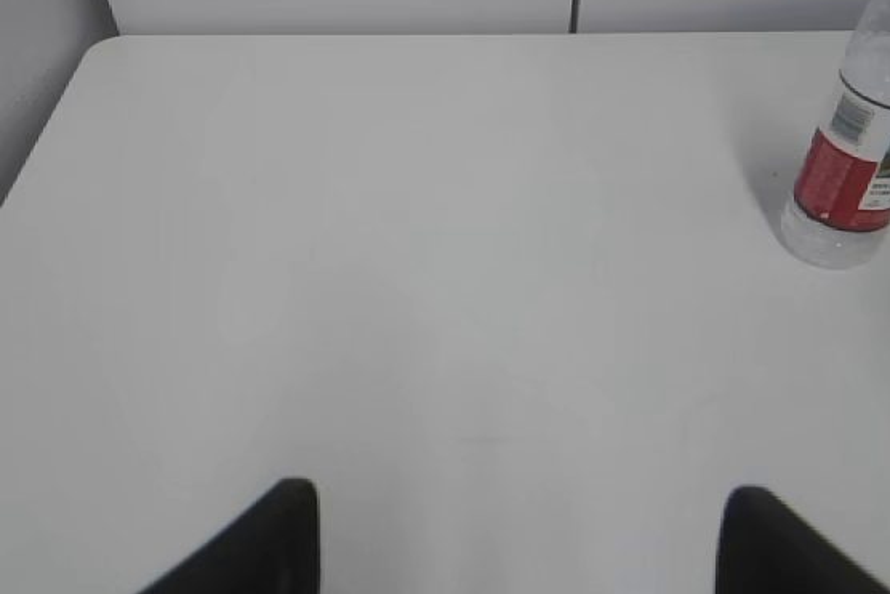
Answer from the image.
> How far are the gripper fingertips from the bottle near [873, 130]?
a) 38.0 cm
b) 61.5 cm
a
